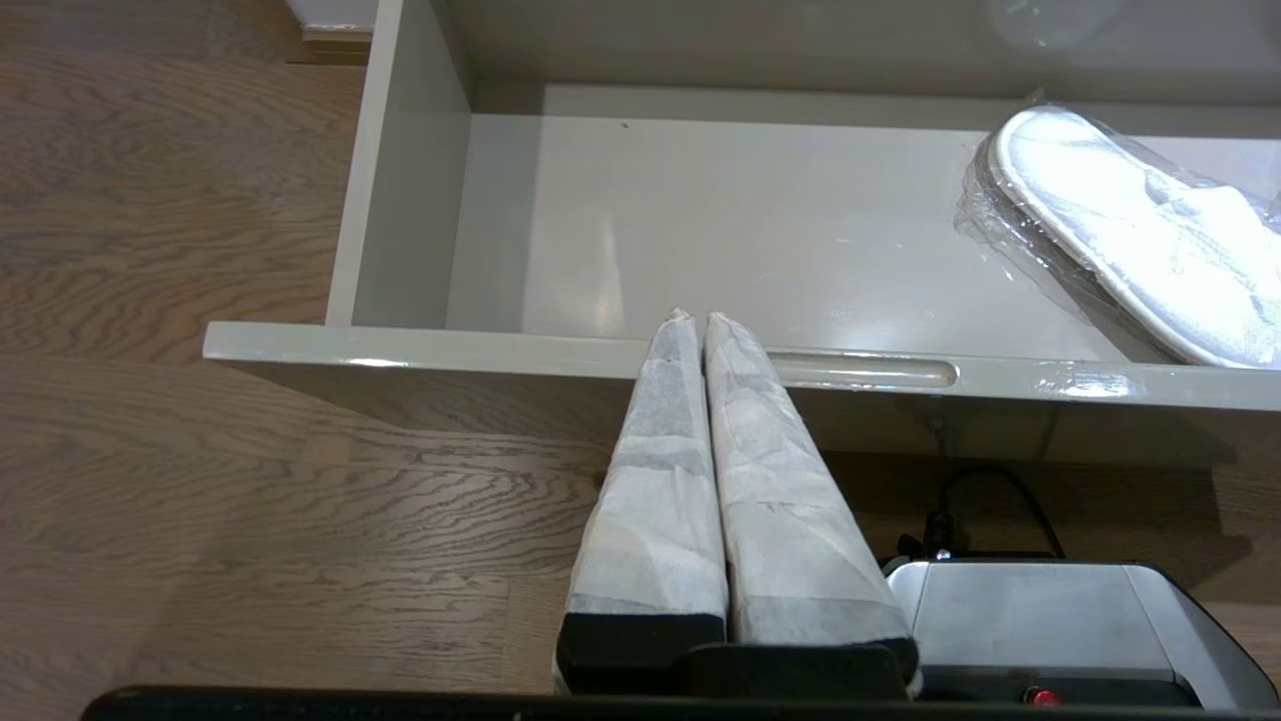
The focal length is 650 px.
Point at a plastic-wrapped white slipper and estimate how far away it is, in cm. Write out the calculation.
Location: (1172, 238)
Endpoints: (1105, 288), (1198, 182)
Size in pixels = √((1198 − 1105)² + (288 − 182)²) = 141 px
True size ≈ 10.3 cm
Distance from the camera = focal length × true size / size in pixels = 650 × 10.3 / 141 = 47.5 cm
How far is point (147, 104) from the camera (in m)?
1.03
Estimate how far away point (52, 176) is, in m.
1.00
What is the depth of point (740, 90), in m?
0.56
